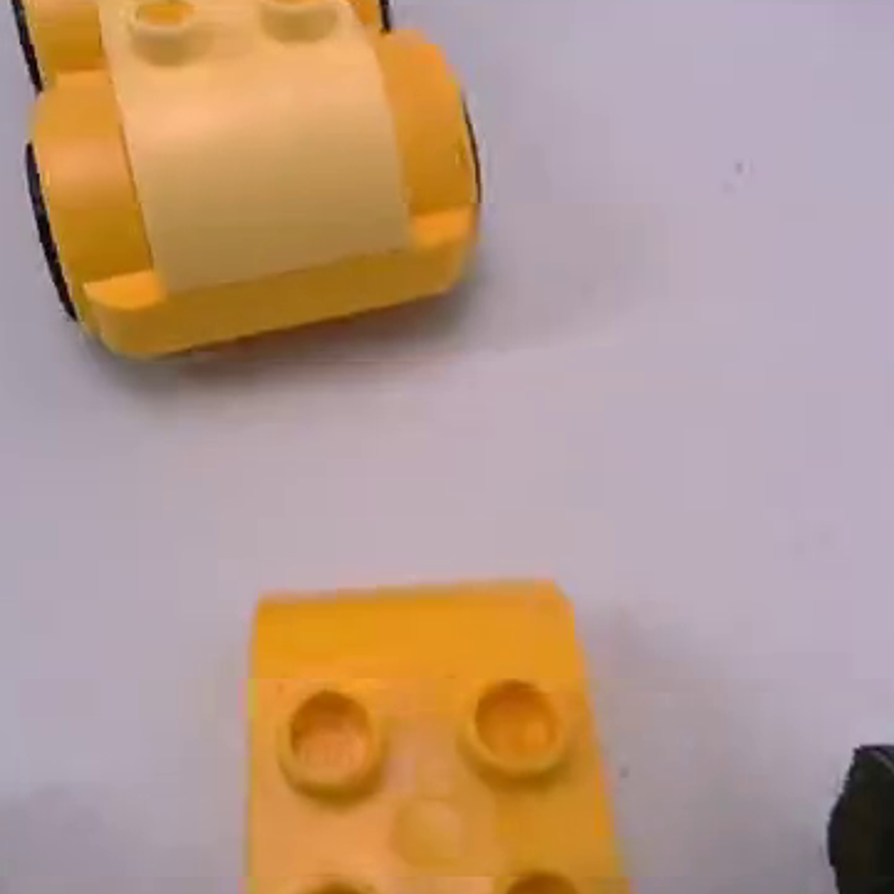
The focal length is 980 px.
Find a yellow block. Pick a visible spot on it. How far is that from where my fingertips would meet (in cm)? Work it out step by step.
Where the fingertips would meet: at (386, 808), depth ~ 9.5 cm
Yellow block: at (439, 892), depth ~ 7.8 cm
Ahead = object depth - fingertip depth = 7.8 - 9.5 = -1.7 cm
Right of the fingertips ~ 0.4 cm
Down from the fingertips ~ 0.0 cm
Total distance = sqrt(ahead**2 + right**2 + down**2) = sqrt((-1.7)**2 + 0.4**2 + 0.0**2) = 1.7 cm
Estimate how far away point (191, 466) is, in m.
0.132
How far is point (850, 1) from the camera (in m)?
0.201
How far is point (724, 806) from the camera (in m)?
0.104
